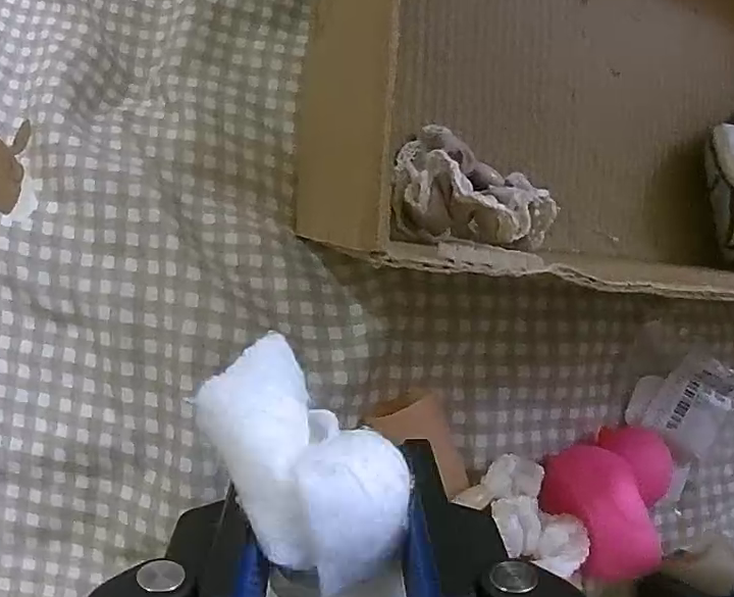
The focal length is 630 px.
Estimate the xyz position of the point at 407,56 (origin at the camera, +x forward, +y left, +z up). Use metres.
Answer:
(0.215, -0.015, 0.087)

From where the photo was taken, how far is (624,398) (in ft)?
0.687

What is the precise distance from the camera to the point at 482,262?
126 millimetres

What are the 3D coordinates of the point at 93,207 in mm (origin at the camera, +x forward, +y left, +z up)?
(179, 84, 28)

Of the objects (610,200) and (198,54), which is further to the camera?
(610,200)

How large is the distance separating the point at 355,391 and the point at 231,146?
0.303ft

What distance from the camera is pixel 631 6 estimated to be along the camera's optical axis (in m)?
0.235

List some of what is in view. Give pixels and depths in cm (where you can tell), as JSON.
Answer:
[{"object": "beige crumpled cloth", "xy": [470, 200], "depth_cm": 16.6}, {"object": "cardboard box", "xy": [648, 271]}]

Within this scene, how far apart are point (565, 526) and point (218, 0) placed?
220 millimetres

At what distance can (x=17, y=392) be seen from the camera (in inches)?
6.58

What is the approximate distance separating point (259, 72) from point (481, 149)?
0.281 ft

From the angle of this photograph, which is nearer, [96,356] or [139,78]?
[96,356]

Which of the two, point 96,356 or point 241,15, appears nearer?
point 96,356

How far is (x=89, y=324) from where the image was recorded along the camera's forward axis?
0.174m

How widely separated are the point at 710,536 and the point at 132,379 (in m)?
0.221

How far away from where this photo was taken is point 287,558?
3.50 inches

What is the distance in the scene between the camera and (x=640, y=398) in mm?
208

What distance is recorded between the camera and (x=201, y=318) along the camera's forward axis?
175mm
